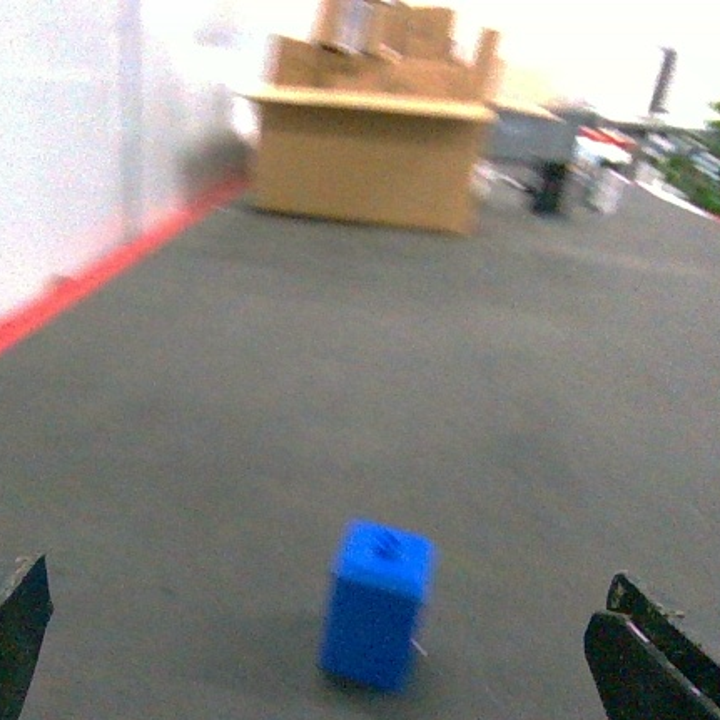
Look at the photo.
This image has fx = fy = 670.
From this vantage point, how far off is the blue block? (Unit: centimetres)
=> 33 centimeters
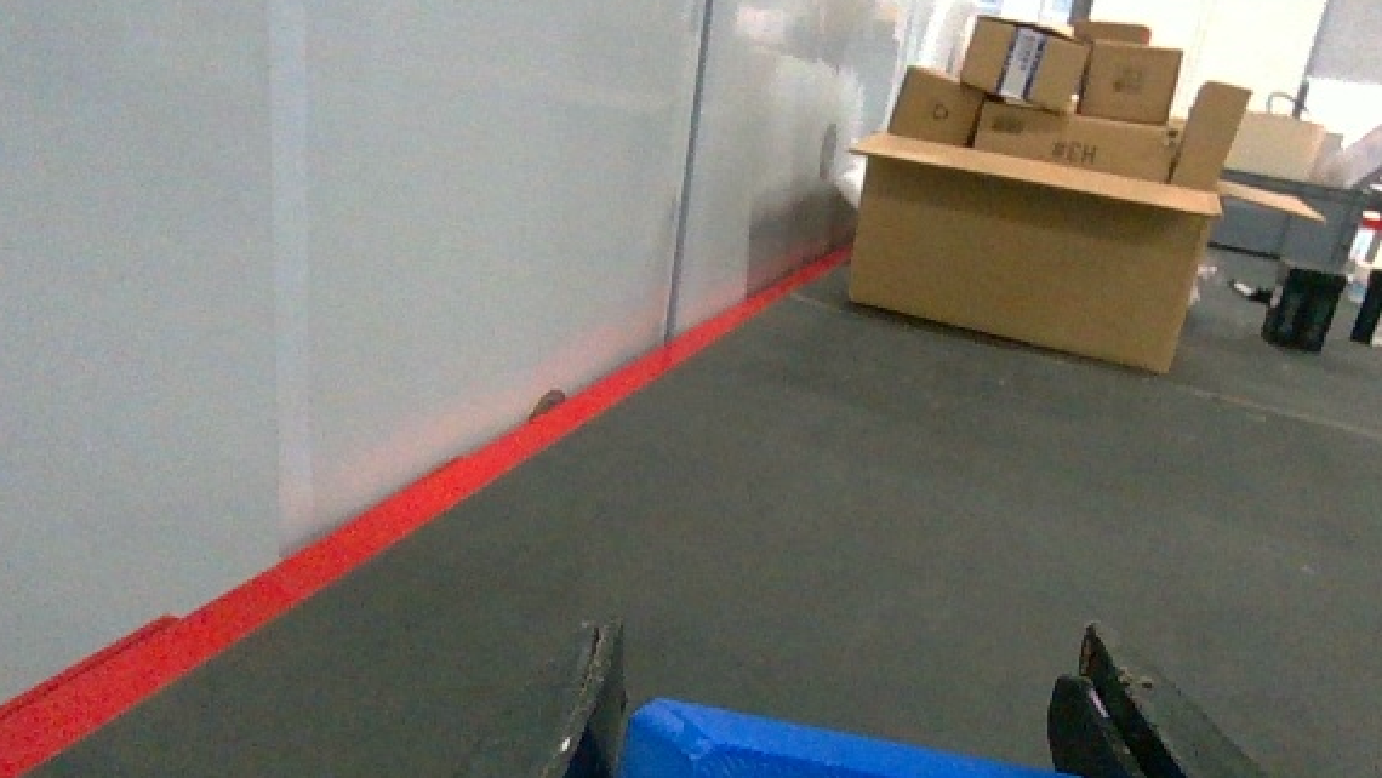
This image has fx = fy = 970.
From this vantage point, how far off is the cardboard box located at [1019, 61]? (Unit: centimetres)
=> 130 centimeters
